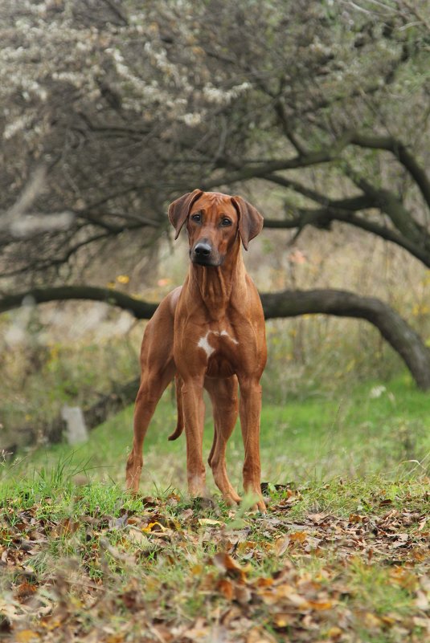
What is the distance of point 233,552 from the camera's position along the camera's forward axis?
8.79 meters

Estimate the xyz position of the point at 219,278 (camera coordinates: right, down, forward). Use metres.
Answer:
(0.03, -0.24, 10.51)

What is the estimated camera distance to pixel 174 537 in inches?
364

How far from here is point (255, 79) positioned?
20375 mm

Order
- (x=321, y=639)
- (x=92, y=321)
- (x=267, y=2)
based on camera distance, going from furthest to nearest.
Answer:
1. (x=92, y=321)
2. (x=267, y=2)
3. (x=321, y=639)

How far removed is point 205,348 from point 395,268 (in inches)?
631

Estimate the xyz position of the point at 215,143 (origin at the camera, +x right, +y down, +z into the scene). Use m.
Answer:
(0.00, -2.08, 21.80)

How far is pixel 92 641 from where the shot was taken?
22.1 ft

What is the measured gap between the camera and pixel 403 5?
17297 mm

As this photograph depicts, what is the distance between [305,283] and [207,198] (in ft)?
54.2

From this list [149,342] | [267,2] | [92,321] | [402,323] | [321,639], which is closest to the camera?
[321,639]

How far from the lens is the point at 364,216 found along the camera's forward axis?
26516 millimetres

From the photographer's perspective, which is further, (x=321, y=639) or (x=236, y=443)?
(x=236, y=443)

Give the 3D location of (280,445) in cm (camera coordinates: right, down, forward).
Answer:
(69, 130, 1942)

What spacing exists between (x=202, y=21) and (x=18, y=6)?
2043mm

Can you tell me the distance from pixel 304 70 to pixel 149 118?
244 cm

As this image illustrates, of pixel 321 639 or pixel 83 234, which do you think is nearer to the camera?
pixel 321 639

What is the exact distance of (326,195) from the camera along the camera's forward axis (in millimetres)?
24016

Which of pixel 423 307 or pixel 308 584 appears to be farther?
pixel 423 307

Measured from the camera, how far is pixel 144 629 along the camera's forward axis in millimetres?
6773

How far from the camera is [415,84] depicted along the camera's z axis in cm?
1867

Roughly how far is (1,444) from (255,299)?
10.5 metres

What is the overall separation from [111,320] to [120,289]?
0.56m
